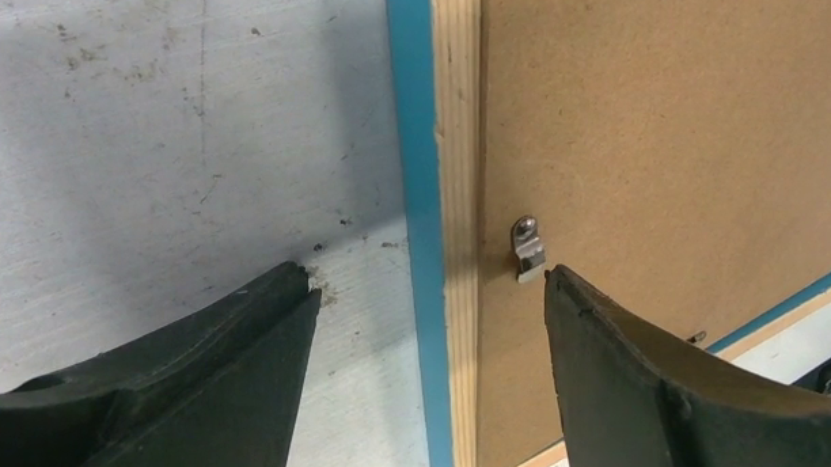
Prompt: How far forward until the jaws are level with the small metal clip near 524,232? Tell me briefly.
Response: Looks like 0.4 inches.

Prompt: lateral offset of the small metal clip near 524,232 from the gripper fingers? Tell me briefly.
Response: Approximately 1.0 inches to the right.

